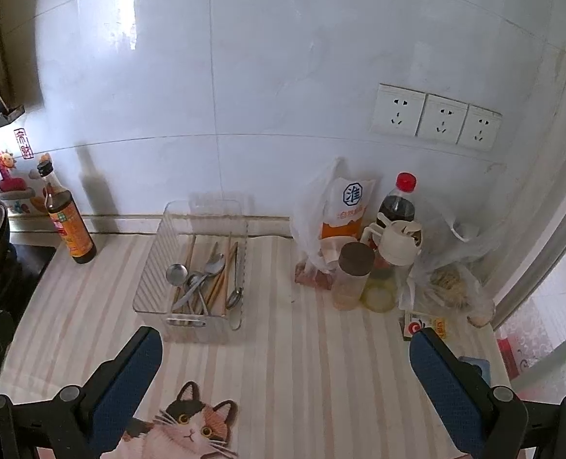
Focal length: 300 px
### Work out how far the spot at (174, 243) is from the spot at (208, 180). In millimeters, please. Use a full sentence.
The distance separating the spot at (174, 243) and the spot at (208, 180) is roughly 145 mm.

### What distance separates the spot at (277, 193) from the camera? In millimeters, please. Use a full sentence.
Seen from the camera, the spot at (277, 193) lies at a depth of 561 mm.

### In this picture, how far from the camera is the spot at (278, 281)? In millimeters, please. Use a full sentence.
In camera coordinates, the spot at (278, 281) has a depth of 536 mm.

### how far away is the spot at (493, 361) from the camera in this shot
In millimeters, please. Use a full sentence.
The camera sees the spot at (493, 361) at a depth of 409 mm.

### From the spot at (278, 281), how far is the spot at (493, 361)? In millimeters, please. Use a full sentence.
distance from the spot at (278, 281) to the spot at (493, 361) is roughly 441 mm

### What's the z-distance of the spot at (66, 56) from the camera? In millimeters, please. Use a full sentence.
The estimated depth of the spot at (66, 56) from the camera is 348 mm.

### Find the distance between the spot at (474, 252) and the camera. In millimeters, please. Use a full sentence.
Looking through the camera, the spot at (474, 252) is about 455 mm away.

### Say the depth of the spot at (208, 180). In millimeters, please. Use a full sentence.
Seen from the camera, the spot at (208, 180) lies at a depth of 542 mm.

